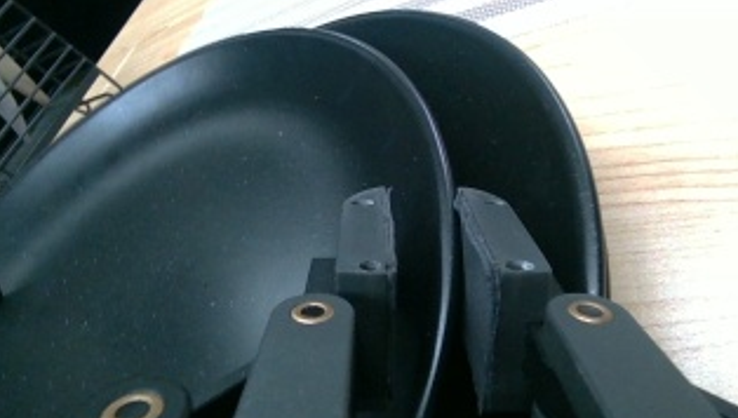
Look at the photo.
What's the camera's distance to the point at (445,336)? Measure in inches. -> Close to 3.2 in.
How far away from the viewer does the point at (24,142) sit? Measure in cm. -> The depth is 36.5 cm.
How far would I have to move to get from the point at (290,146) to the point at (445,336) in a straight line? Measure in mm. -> Looks like 114 mm.
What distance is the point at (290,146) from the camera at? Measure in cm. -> Approximately 18.0 cm.
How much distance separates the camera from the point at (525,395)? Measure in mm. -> Maybe 74 mm.
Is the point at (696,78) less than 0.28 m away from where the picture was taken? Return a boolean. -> True
